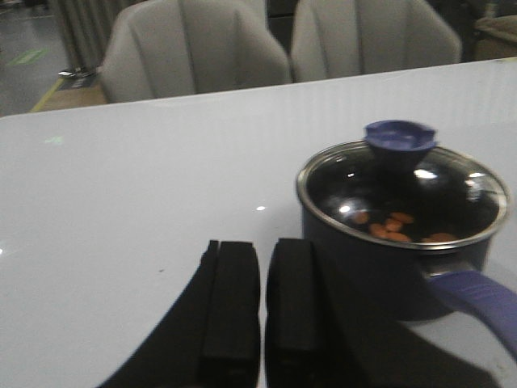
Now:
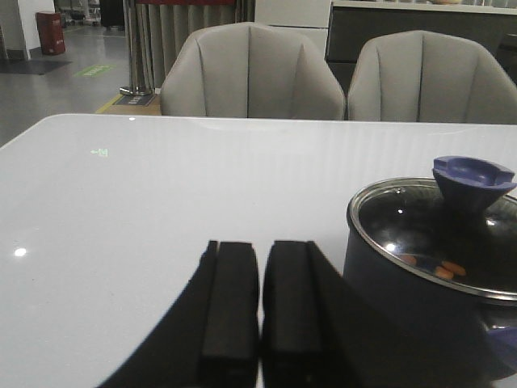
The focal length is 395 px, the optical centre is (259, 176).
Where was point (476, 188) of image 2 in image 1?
[402, 152]
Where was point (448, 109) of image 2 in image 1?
[388, 55]
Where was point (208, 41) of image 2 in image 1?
[138, 19]
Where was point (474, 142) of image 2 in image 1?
[413, 88]
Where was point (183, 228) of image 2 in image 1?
[146, 222]
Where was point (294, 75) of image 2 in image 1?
[235, 42]
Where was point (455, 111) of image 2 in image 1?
[395, 55]
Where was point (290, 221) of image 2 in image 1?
[248, 198]
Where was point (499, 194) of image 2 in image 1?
[424, 153]
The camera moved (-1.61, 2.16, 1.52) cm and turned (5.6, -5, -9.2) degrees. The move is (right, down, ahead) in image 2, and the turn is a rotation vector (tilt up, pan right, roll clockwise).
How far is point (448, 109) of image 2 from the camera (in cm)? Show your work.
Same point in image 1: (388, 55)
Lens distortion: small
Without the rotation = (388, 55) rotated by (-5.6, 5, 9.2) degrees = (439, 118)
Shift in x = 439 - 448 = -9 px, too small to triangulate
Depth ≈ 114.5 cm
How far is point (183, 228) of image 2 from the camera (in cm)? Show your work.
Same point in image 1: (146, 222)
Lens distortion: small
Without the rotation = (146, 222) rotated by (-5.6, 5, 9.2) degrees = (172, 244)
Shift in y = 244 - 228 = 16 px
Pixels from centre = 244 - 176 = 68 px
Depth = (focal length · move down - pixels from centre · move ahead) / shift = (395 · 2.16 - 68 · 1.52) / 16 = (853.2 - 103.36) / 16 = 749.84 / 16 = 46.9 cm
